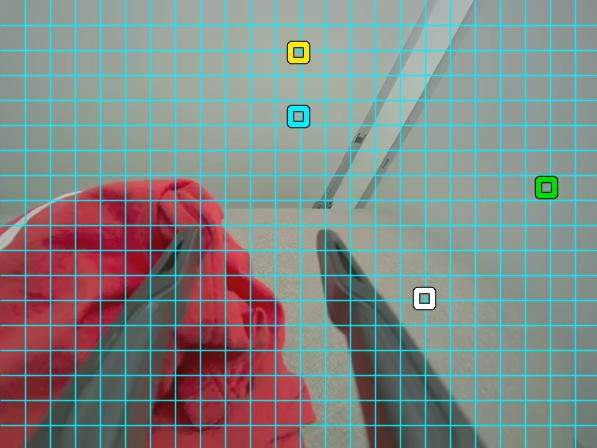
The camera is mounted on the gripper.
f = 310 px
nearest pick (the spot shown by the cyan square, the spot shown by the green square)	The spot shown by the green square
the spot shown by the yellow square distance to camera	74.7 centimetres
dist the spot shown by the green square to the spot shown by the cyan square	61.6 centimetres
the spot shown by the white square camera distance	46.1 centimetres
